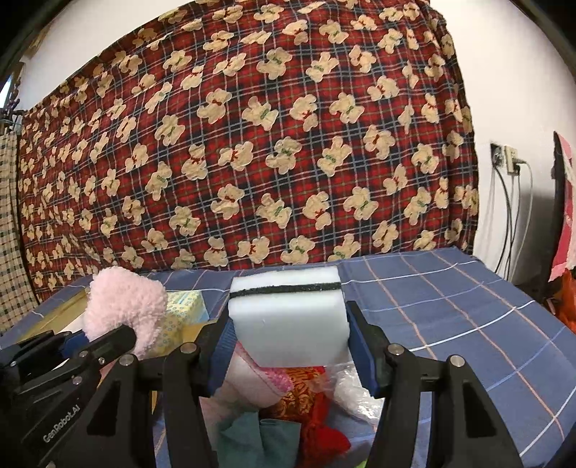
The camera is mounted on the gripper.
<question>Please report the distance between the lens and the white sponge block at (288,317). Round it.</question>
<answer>4 in</answer>
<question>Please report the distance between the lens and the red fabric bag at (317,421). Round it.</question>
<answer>5 in</answer>
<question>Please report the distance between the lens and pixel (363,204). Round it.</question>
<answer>18 in</answer>
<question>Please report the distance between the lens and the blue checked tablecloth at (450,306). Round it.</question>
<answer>10 in</answer>
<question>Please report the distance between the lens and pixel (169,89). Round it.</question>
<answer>14 in</answer>
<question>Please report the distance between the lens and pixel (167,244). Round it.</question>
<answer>18 in</answer>
